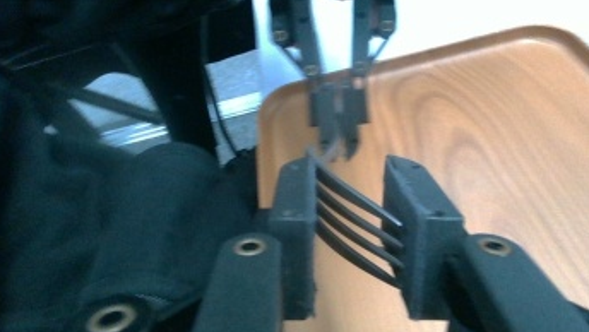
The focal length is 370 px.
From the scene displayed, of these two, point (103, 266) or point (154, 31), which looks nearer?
point (103, 266)

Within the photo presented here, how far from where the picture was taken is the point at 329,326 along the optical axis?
203 millimetres

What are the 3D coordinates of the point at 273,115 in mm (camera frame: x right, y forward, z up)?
(-18, 325, 44)

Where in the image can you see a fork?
(356, 223)

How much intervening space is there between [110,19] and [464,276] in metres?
0.406

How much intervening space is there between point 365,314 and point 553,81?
22.5 cm

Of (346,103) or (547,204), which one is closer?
(346,103)

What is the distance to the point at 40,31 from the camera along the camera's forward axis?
378mm

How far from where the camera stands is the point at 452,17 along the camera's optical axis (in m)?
0.355

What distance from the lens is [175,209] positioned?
264 mm

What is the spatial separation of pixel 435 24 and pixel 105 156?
333mm

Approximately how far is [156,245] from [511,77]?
0.286m

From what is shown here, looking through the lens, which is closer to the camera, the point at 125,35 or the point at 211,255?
the point at 211,255

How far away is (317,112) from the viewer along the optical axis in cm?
18.9

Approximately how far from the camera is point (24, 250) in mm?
246

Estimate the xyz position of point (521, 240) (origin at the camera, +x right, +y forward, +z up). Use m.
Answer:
(0.129, 0.203, -0.042)

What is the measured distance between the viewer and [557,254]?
0.194 metres

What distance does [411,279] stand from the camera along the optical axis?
3.15 inches
